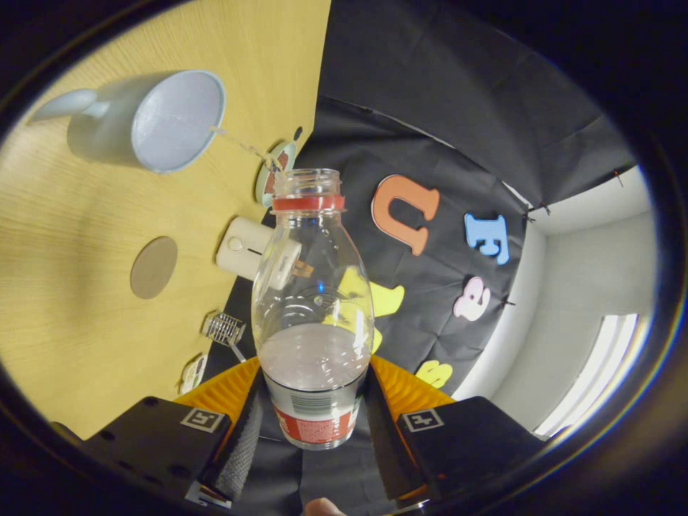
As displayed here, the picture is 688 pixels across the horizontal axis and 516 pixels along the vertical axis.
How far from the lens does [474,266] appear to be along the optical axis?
1071 mm

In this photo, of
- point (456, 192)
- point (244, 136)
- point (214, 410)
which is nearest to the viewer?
point (214, 410)

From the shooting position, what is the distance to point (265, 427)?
74.9 centimetres

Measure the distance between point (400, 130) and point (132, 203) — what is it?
3.631ft

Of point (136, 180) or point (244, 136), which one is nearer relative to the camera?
point (136, 180)

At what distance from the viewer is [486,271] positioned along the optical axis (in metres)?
1.103

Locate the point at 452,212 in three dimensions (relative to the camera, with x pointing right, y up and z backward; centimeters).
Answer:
(52.9, 25.2, -103.4)

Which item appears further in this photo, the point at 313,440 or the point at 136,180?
the point at 136,180

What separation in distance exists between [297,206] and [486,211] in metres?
1.338

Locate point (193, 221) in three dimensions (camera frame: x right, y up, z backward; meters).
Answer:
(-0.230, 0.068, -0.306)

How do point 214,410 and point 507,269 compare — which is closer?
point 214,410

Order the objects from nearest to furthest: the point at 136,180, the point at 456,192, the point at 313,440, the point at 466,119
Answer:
the point at 313,440
the point at 136,180
the point at 466,119
the point at 456,192

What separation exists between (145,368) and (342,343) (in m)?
0.402

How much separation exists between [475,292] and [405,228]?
555 millimetres

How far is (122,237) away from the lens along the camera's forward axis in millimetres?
166

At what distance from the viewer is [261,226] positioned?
483mm

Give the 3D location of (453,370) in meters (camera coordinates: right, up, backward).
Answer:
(0.634, -0.697, -1.067)

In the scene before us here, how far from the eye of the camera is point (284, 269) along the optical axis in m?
0.094

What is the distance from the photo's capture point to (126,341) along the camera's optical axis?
7.61 inches

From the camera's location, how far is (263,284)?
0.098 metres

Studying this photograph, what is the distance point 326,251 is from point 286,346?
0.050 metres

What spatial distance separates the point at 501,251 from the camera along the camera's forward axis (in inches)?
45.08

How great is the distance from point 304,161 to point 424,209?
55.4cm
